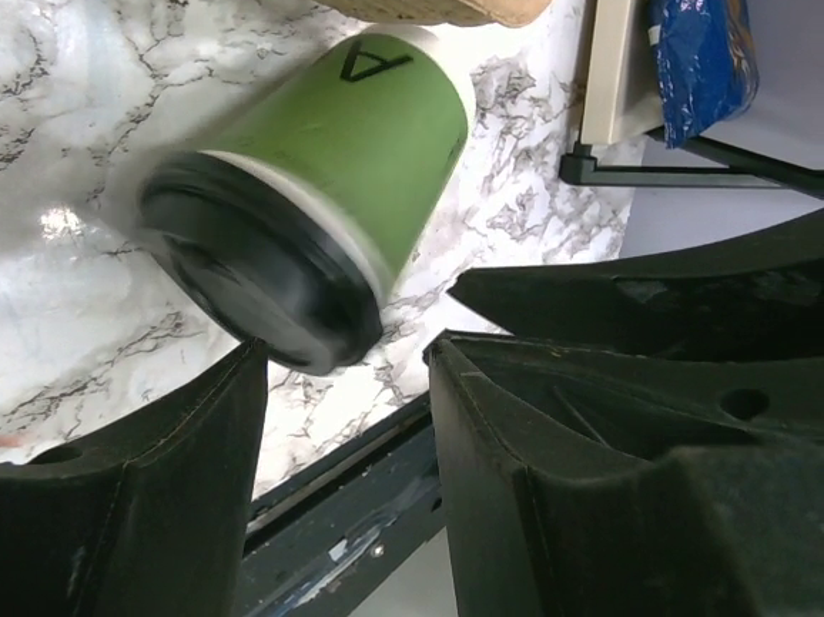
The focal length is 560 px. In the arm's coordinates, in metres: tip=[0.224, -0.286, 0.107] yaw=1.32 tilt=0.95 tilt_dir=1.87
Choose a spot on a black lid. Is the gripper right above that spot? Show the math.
Black lid: at (245, 252)
Spot straight below the gripper: (318, 338)
Gap right in the image ≈ -0.012 m
Gap up in the image ≈ 0.026 m
Image right, in the arm's axes = (cos(yaw), sin(yaw)) = (cos(1.32), sin(1.32)) = (0.248, 0.969)
Image up, in the arm's axes = (-sin(yaw), cos(yaw)) = (-0.969, 0.248)
Move = gap right × image right + gap up × image up = -0.012 × (0.248, 0.969) + 0.026 × (-0.969, 0.248) = (-0.028, -0.005) m
New position = tip + move = (0.224, -0.286) + (-0.028, -0.005) = (0.196, -0.291) m
Length of the move = √((-0.028)² + (-0.005)²) = 0.028 m
Lined up (within 0.02 m)? 0.028 ≥ 0.02, so no
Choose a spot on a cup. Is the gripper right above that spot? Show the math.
Cup: at (290, 221)
Spot straight below the gripper: (318, 338)
Gap right in the image ≈ 0.000 m
Gap up in the image ≈ 0.032 m
Image right, in the arm's axes = (cos(yaw), sin(yaw)) = (cos(1.32), sin(1.32)) = (0.248, 0.969)
Image up, in the arm's axes = (-sin(yaw), cos(yaw)) = (-0.969, 0.248)
Move = gap right × image right + gap up × image up = 0.000 × (0.248, 0.969) + 0.032 × (-0.969, 0.248) = (-0.031, 0.008) m
New position = tip + move = (0.224, -0.286) + (-0.031, 0.008) = (0.193, -0.278) m
Length of the move = √((-0.031)² + 0.008²) = 0.032 m
Lined up (within 0.02 m)? 0.032 ≥ 0.02, so no
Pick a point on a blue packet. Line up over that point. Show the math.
Blue packet: at (702, 40)
Spot straight below the gripper: (318, 338)
Gap right in the image ≈ 0.369 m
Gap up in the image ≈ 0.069 m
Image right, in the arm's axes = (cos(yaw), sin(yaw)) = (cos(1.32), sin(1.32)) = (0.248, 0.969)
Image up, in the arm's axes = (-sin(yaw), cos(yaw)) = (-0.969, 0.248)
Move = gap right × image right + gap up × image up = 0.369 × (0.248, 0.969) + 0.069 × (-0.969, 0.248) = (0.025, 0.375) m
New position = tip + move = (0.224, -0.286) + (0.025, 0.375) = (0.249, 0.089) m
Length of the move = √(0.025² + 0.375²) = 0.376 m
Lined up already (within 0.02 m)? 0.376 ≥ 0.02, so no
